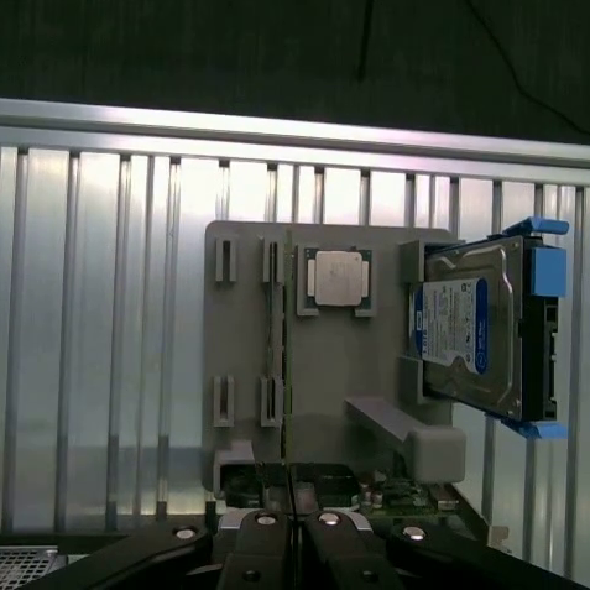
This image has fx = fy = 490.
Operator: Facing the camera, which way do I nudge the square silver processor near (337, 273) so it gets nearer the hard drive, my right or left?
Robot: left
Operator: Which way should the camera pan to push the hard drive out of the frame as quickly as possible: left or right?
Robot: left
